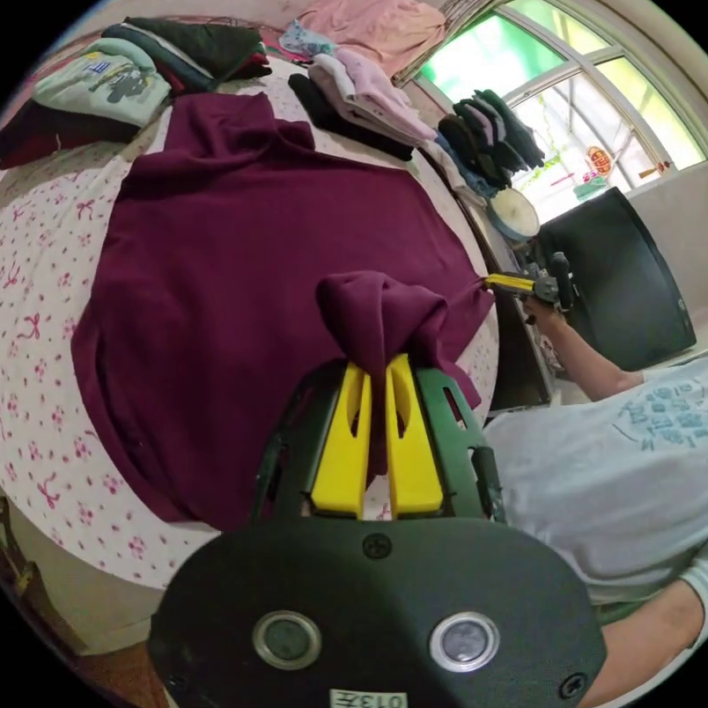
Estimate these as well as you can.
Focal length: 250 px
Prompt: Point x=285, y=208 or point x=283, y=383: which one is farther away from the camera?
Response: Point x=285, y=208.

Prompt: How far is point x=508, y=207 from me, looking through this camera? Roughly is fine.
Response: Approximately 40 in.

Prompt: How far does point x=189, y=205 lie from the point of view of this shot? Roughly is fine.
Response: Approximately 9 in.

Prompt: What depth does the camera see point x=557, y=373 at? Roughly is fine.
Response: Approximately 37 in.

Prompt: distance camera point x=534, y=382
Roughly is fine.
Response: Approximately 37 in.

